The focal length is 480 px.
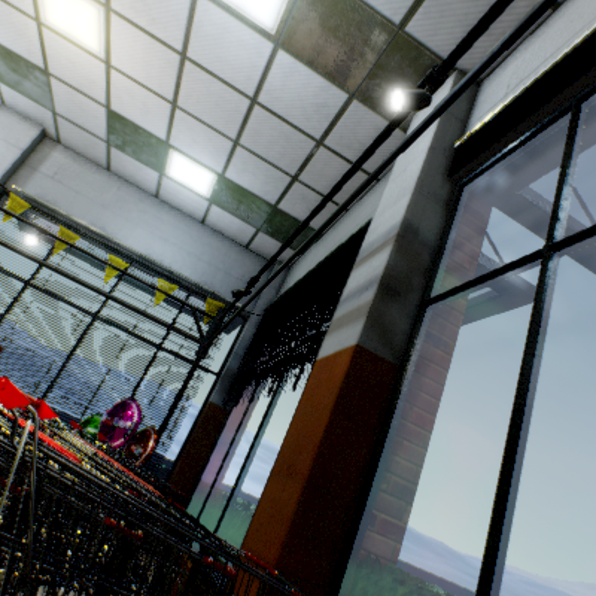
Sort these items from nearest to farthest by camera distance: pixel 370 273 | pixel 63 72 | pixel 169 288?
1. pixel 370 273
2. pixel 63 72
3. pixel 169 288

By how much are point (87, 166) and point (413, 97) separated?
734 cm

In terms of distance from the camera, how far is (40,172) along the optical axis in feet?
26.1

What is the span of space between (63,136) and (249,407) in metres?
5.36

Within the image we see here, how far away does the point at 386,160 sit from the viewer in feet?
8.00

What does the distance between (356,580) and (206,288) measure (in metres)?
6.14

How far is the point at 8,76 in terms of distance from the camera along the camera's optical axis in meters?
7.03

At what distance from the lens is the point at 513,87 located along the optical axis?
3.47 meters

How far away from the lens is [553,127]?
2.94 metres

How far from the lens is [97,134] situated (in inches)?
293

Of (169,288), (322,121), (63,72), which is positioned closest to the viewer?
(322,121)

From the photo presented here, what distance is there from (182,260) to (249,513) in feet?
16.0

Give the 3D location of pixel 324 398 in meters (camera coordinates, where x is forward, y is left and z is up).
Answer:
(3.12, -0.18, -0.65)

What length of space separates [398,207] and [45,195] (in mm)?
6481

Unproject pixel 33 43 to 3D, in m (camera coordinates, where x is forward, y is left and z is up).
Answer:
(6.17, 3.36, 3.25)

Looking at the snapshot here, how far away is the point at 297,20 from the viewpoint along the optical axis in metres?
4.37

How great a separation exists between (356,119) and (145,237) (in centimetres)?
459

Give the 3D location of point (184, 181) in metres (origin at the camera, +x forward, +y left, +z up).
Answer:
(7.64, 1.80, 1.87)

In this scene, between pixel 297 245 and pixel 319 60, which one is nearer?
pixel 319 60

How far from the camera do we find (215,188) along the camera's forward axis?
7.47 m

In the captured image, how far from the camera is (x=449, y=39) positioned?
395 cm

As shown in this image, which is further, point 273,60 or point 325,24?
point 273,60

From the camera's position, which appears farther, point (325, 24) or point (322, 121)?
point (322, 121)
